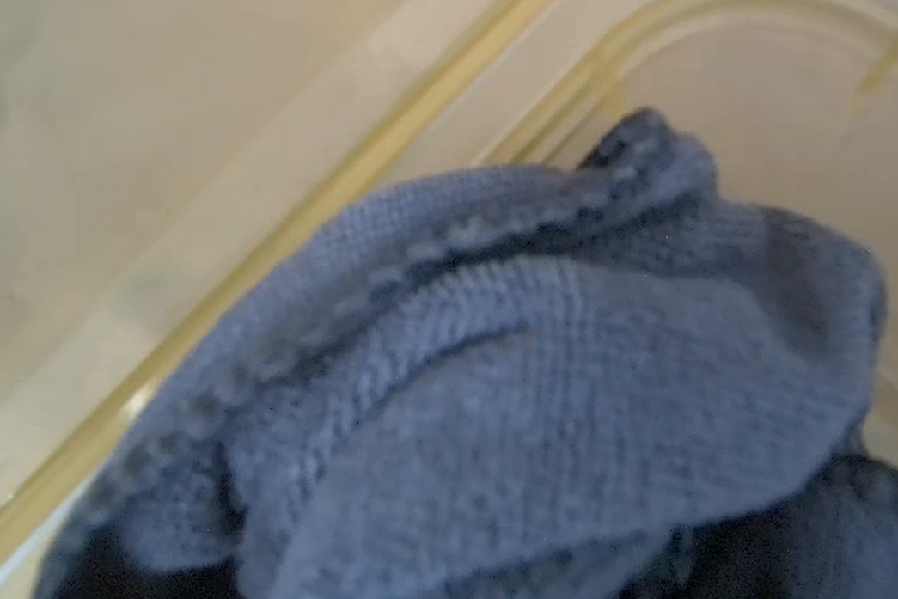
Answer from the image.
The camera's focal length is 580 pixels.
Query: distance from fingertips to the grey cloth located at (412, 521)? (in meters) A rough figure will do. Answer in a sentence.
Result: The gap is 0.05 m.
